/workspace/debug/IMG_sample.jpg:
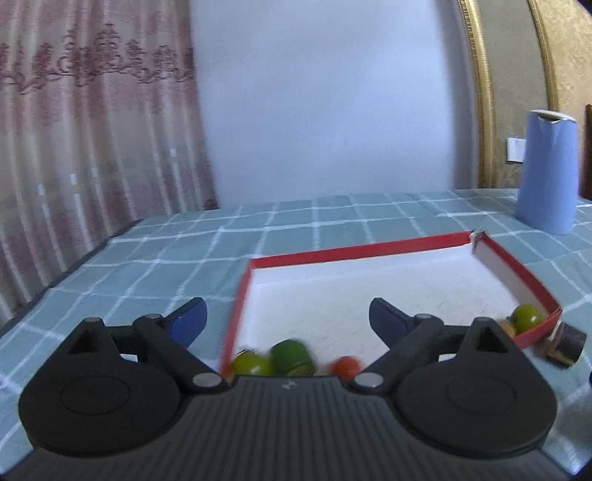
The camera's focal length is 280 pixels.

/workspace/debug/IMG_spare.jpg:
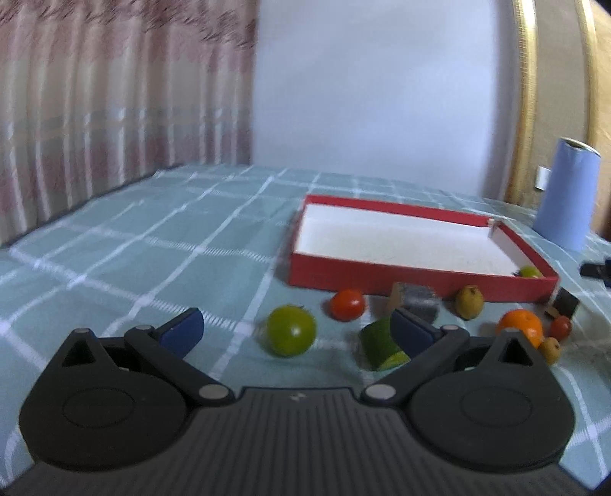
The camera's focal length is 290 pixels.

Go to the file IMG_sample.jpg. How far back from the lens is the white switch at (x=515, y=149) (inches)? 28.8 in
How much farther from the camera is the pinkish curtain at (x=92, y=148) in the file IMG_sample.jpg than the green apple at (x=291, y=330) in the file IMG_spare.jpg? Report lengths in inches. 23.3 in
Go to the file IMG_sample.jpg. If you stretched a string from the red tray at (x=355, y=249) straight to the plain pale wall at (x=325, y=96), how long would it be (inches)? 35.2 in
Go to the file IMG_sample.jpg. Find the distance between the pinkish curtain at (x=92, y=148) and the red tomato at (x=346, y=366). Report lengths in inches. 40.1 in
